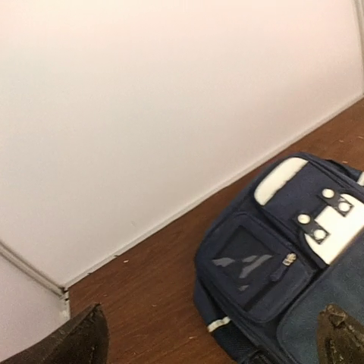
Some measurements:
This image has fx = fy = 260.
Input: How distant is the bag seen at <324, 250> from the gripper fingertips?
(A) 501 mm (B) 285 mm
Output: B
